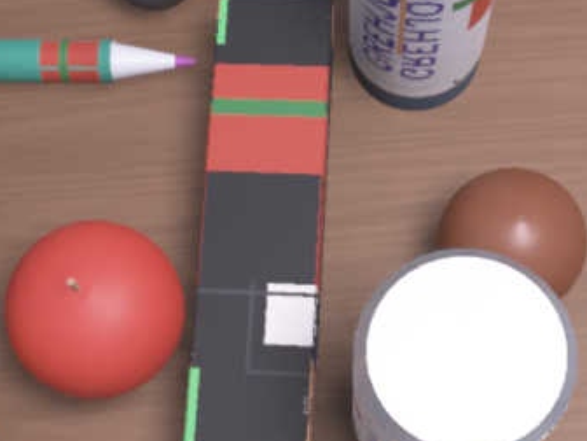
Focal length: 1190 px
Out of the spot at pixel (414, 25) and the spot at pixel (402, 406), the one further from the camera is the spot at pixel (414, 25).
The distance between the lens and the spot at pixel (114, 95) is 51.5 cm.
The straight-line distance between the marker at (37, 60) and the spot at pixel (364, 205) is 15.0 cm.
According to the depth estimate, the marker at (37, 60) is 50.2 cm from the camera.
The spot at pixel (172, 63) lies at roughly 50.6 cm from the camera.
